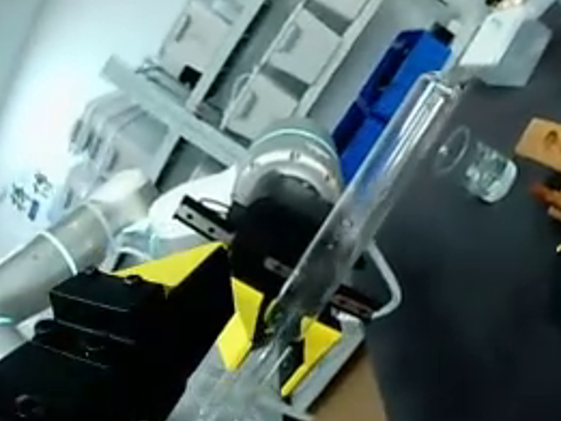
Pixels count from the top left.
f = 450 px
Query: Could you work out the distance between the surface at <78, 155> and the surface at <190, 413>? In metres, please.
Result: 1.82m
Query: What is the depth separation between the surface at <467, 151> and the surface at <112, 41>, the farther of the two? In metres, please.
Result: 1.90m
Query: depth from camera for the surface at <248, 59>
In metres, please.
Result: 2.23m
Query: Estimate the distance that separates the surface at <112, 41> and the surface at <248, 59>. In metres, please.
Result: 0.85m
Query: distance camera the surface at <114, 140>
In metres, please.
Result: 2.00m
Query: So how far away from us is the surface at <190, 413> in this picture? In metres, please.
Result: 2.85m
